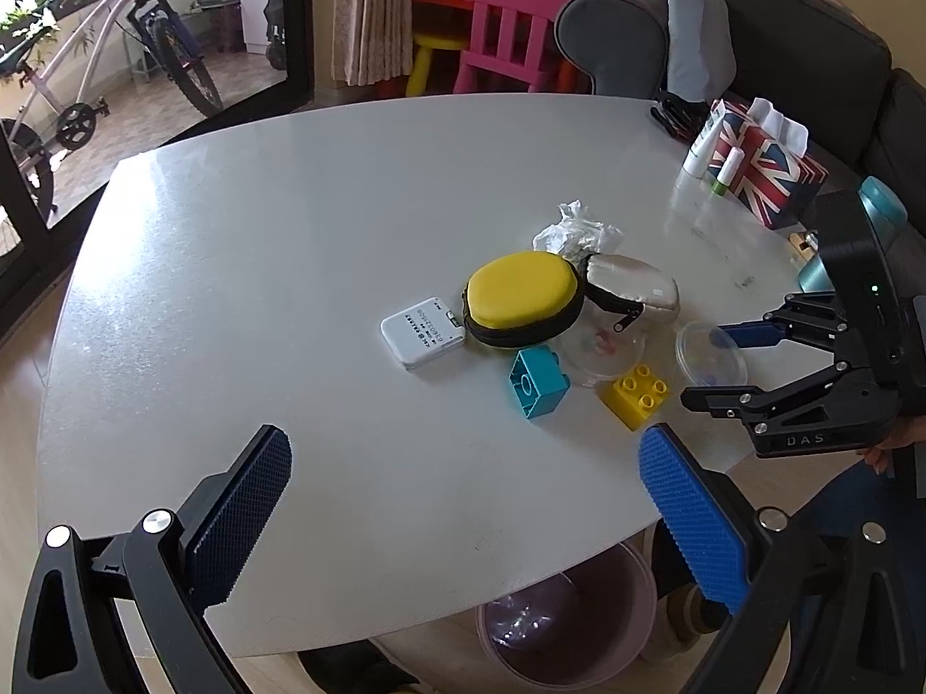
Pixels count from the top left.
The yellow pouch at (520,300) lies at a distance from the yellow toy brick at (637,393) of about four inches.
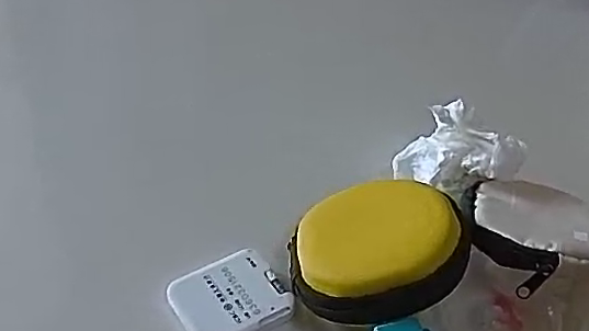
The white tissue at (456,155) lies at a distance from the yellow pouch at (377,253) of about four inches.
